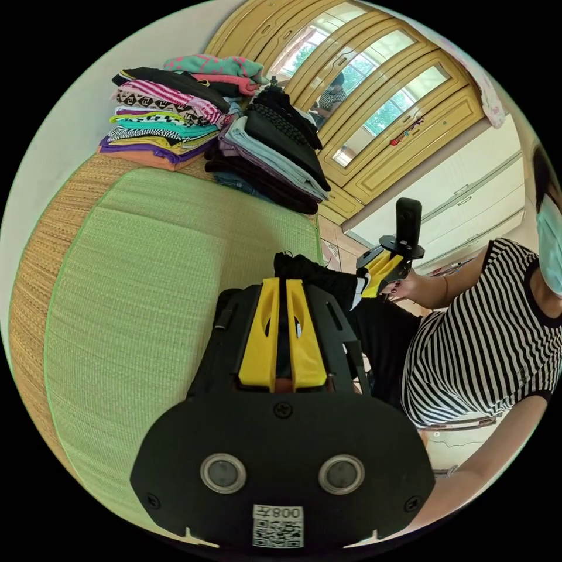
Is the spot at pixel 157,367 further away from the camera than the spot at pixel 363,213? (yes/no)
no
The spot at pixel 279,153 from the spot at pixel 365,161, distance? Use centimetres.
About 153.1cm, straight-line.
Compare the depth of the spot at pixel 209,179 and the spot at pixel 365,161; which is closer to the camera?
Looks like the spot at pixel 209,179.
